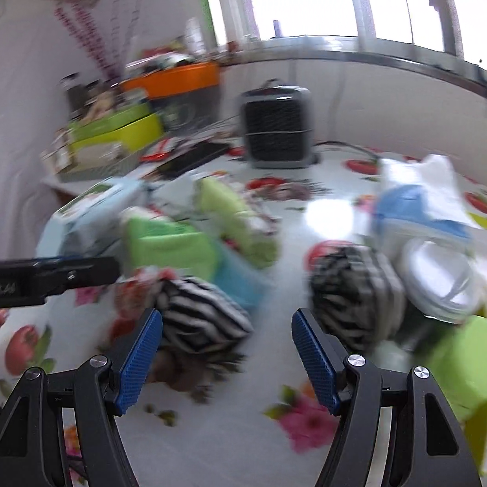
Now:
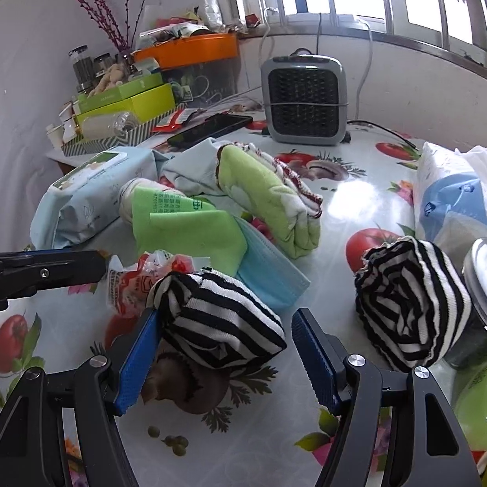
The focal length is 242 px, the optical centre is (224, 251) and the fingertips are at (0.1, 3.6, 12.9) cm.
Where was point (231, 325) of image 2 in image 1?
[206, 316]
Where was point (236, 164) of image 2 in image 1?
[212, 194]
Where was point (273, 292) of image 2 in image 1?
[243, 294]
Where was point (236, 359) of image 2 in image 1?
[212, 344]
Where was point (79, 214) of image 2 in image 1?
[82, 238]
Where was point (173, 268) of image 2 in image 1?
[164, 276]
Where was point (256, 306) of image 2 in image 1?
[226, 302]
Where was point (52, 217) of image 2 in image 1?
[59, 240]
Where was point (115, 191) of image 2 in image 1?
[112, 218]
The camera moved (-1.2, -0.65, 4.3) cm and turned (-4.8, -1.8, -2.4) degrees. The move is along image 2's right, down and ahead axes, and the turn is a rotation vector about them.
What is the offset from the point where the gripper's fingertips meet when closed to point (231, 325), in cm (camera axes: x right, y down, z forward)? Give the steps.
In image 1: (206, 316)
Lens distortion: small
With the camera's turn undone = (206, 316) rotated by (4.8, 1.8, 2.4) degrees = (212, 294)
Shift in y = 294 - 325 = -31 px
Pixels from centre = 294 - 251 = 43 px
Depth = (focal length × move down - pixels from centre × move ahead) / shift = (242 × (-0.65) - 43 × 4.3) / (-31) = (-157.3 - 184.9) / (-31) = -342.2 / (-31) = 11.0 cm
Right of the camera = (x - centre x) × depth / focal length = (231 - 224) × 11.0 / 242 = 0.3 cm
Down from the camera = (y - centre y) × depth / focal length = (325 - 251) × 11.0 / 242 = 3.4 cm
From the fingertips = (right, down, depth) - fingertips = (0.3, 3.4, 11.0) - (0.1, 3.6, 12.9) = (0.2, -0.2, -1.9) cm
If I closed now, would that point be between the fingertips? yes
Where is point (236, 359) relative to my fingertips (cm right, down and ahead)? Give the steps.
In image 1: (212, 344)
Lens distortion: small
With the camera's turn undone = (212, 344) rotated by (4.8, 1.8, 2.4) degrees = (216, 321)
Shift in y = 321 - 359 = -38 px
Pixels from centre = 321 - 251 = 70 px
Depth = (focal length × move down - pixels from centre × move ahead) / shift = (242 × (-0.65) - 70 × 4.3) / (-38) = (-157.3 - 301) / (-38) = -458.3 / (-38) = 12.1 cm
Right of the camera ≈ 0.7 cm
Down from the camera ≈ 5.9 cm
From the fingertips = (right, down, depth) - fingertips = (0.7, 5.9, 12.1) - (0.1, 3.6, 12.9) = (0.6, 2.3, -0.8) cm
If I closed now, would that point be between the fingertips? no
